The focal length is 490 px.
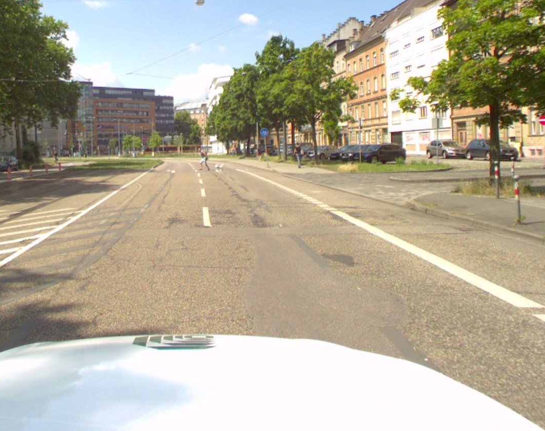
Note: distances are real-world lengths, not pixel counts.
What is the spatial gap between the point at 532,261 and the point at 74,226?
7835mm

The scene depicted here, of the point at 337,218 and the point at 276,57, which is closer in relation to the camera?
the point at 337,218

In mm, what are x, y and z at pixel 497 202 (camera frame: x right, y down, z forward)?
(5269, -415, 13653)

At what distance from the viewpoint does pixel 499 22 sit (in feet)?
49.5

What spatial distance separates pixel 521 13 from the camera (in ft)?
46.0

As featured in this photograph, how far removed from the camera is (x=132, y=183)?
22.9 meters

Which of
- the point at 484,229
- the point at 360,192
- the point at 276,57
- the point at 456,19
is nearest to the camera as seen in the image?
the point at 484,229

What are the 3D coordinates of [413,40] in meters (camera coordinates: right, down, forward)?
(15.06, -19.29, 57.35)

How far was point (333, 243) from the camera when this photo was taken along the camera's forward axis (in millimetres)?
8746

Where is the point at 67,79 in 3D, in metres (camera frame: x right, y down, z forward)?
(-22.65, -14.56, 50.02)

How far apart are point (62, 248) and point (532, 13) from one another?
12888 millimetres

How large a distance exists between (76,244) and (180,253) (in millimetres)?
1936

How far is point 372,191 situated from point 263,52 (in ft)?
86.9

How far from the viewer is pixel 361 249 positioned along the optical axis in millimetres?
8213

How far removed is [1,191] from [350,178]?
1624cm

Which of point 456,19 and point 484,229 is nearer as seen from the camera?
point 484,229

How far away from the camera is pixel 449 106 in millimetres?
15378

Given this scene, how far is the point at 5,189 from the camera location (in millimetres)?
20373

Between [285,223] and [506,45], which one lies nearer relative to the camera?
[285,223]

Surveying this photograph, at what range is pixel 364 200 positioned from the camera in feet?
52.0

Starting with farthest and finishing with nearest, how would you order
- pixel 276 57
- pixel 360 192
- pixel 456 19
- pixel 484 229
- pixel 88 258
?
1. pixel 276 57
2. pixel 360 192
3. pixel 456 19
4. pixel 484 229
5. pixel 88 258

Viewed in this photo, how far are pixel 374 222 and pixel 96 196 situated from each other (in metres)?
9.74

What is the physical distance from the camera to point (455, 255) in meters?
7.92
